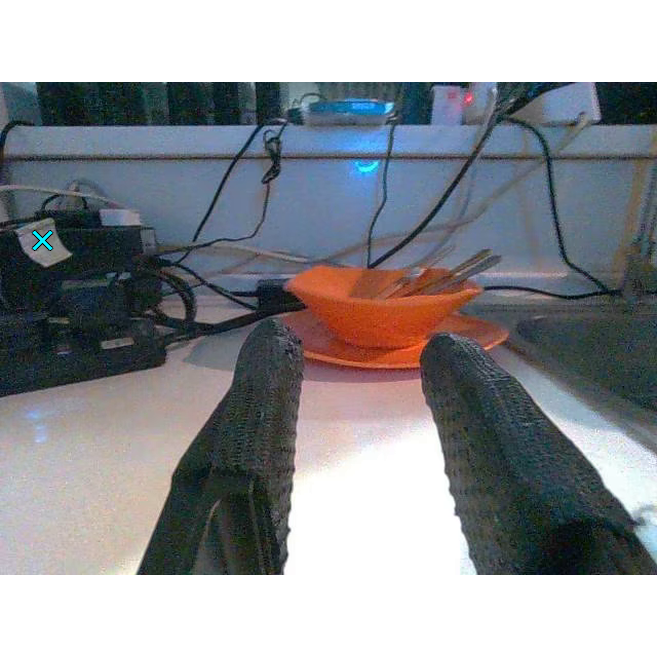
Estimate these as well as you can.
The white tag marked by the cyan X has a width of 40 millimetres.
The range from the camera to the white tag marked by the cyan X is 456 millimetres.
